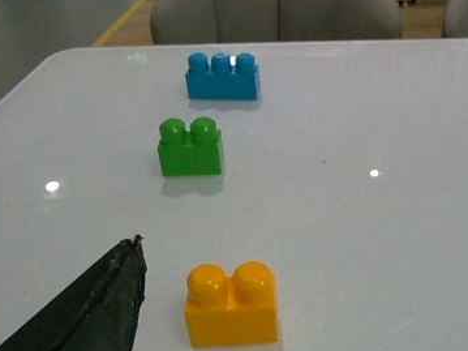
Which side of the fingers is the block on, and how far over (inches)?
Answer: left: 2.1
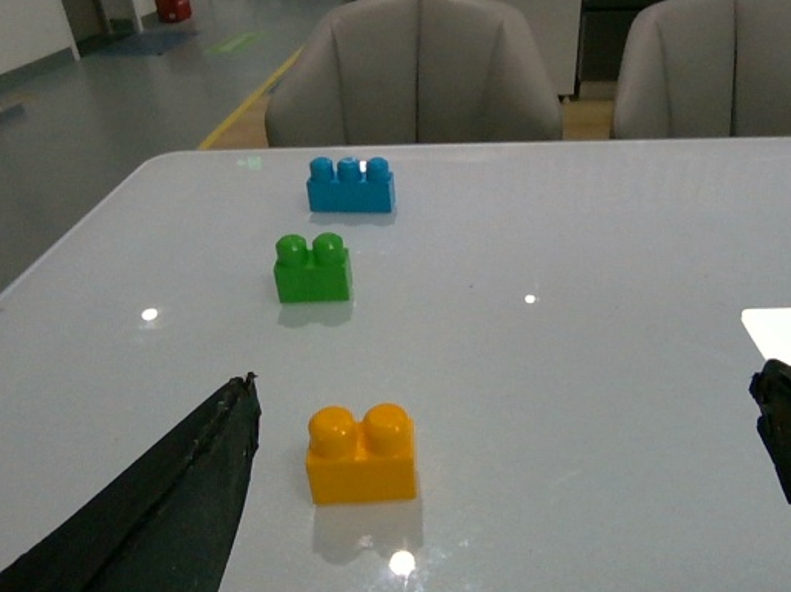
Which side of the fingers is the yellow block on, and how far over (inches)?
Answer: left: 2.0
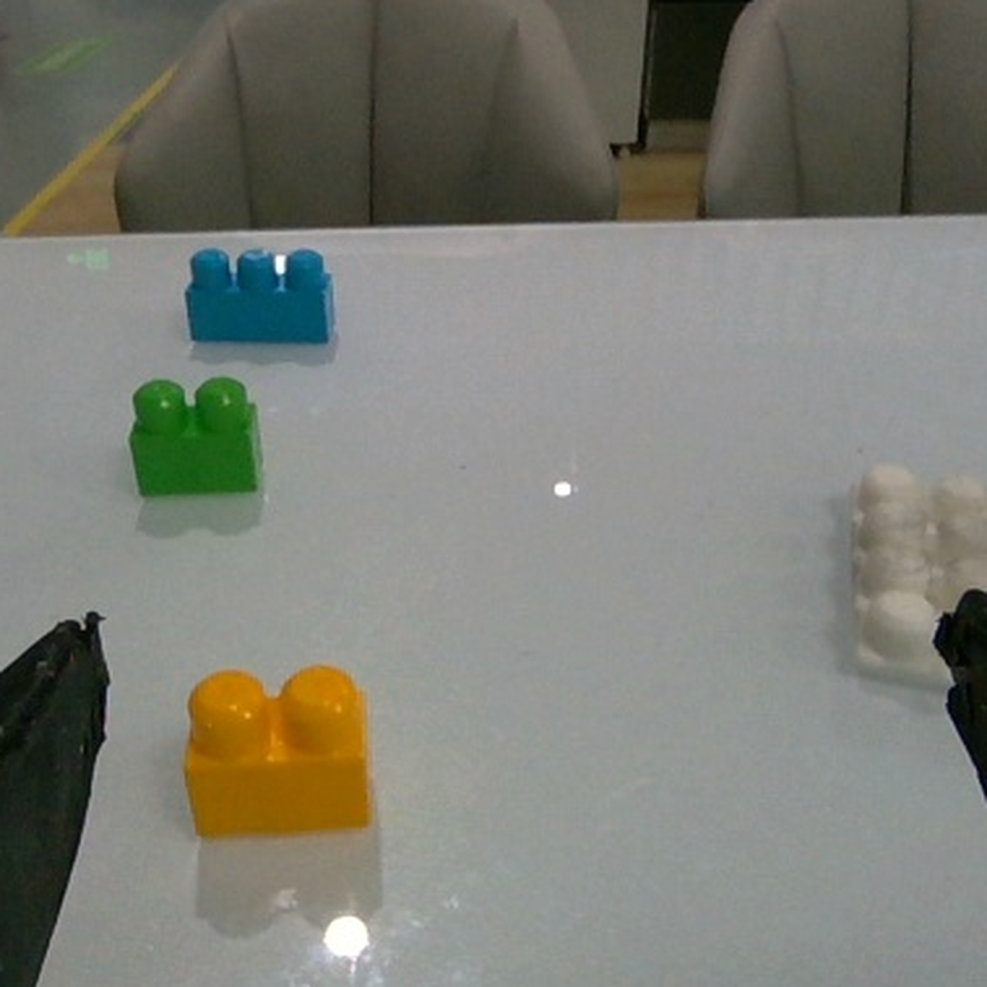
Which side of the fingers is the yellow block on, and how far over (inches)?
Answer: left: 2.0
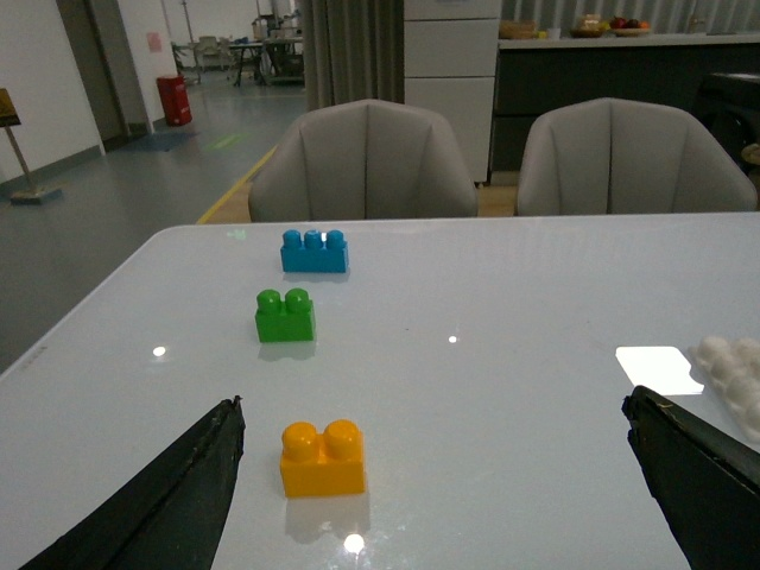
Which side of the fingers is the yellow block on, and how far over (inches)?
Answer: left: 2.0
